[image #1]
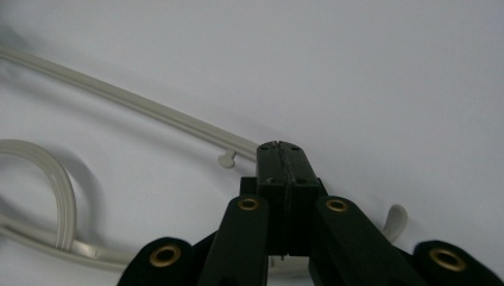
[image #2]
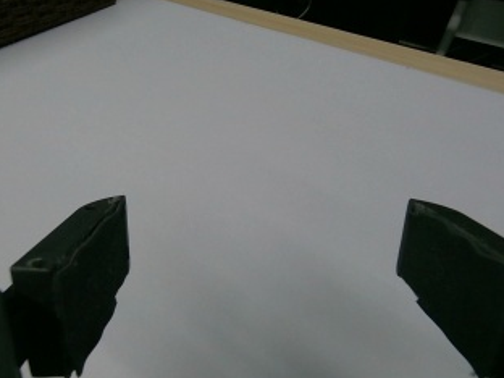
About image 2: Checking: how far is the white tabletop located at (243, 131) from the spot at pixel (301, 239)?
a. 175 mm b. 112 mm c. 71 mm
b
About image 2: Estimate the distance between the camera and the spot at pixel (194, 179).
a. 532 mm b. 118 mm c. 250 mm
c
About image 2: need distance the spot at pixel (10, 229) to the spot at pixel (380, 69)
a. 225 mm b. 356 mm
b
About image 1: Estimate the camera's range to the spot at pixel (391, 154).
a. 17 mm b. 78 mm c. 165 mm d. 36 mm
c
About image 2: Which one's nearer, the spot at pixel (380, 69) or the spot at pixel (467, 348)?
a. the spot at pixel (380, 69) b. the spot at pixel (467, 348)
b
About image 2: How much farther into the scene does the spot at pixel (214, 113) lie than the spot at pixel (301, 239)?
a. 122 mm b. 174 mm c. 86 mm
c
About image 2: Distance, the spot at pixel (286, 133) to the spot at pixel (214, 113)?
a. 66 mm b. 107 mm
a
